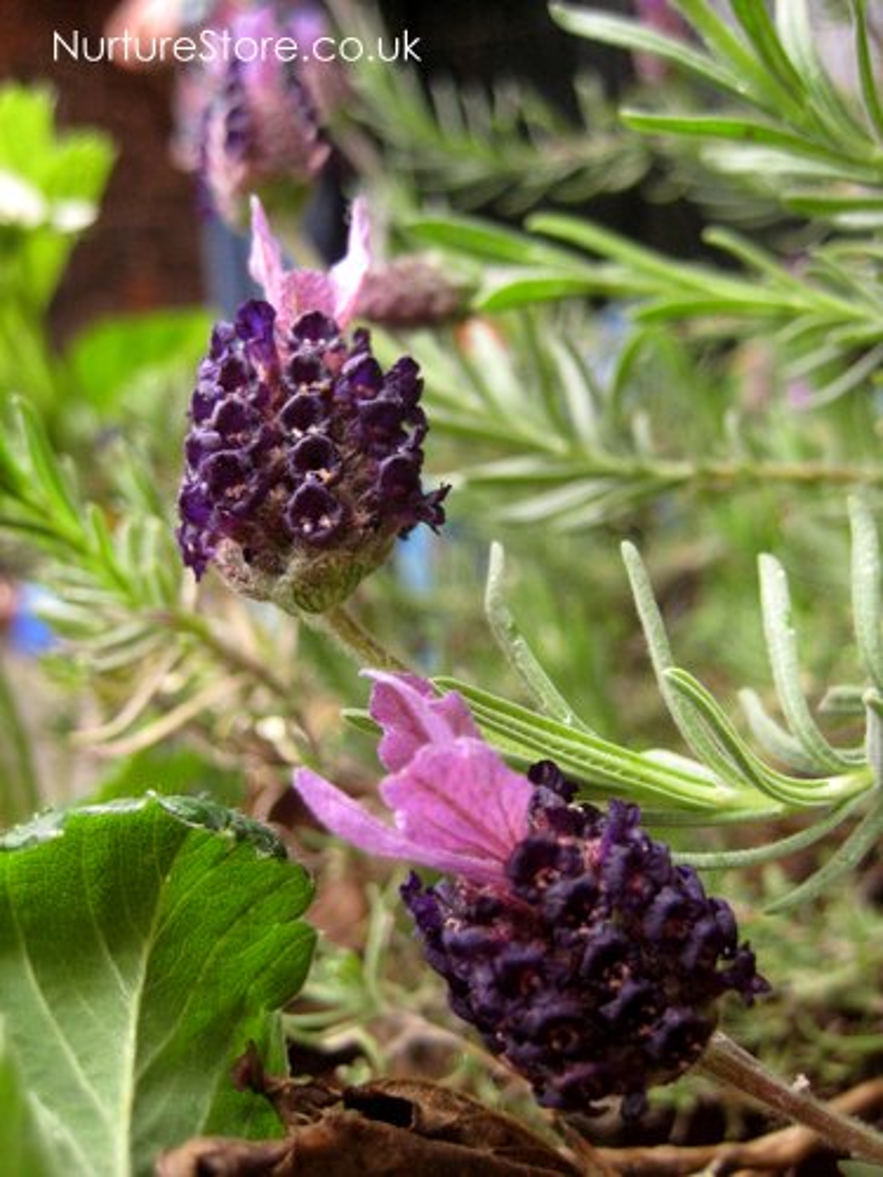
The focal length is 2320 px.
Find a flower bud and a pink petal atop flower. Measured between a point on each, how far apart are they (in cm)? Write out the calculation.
Flower bud: at (302, 446), depth ≈ 14.9 cm
Pink petal atop flower: at (382, 834), depth ≈ 13.2 cm
Difference across the image ≈ 2.4 cm
Depth difference = 14.9 - 13.2 = 1.7 cm
Straight-line distance = √(difference across the image² + depth difference²) = √(2.4² + 1.7²) = 2.9 cm
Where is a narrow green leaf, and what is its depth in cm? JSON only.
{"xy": [606, 761], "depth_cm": 14.6}
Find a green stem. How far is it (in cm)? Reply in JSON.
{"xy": [356, 639], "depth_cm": 15.4}
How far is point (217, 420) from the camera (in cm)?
14.9
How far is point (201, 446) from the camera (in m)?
0.149
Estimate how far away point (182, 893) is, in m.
0.149
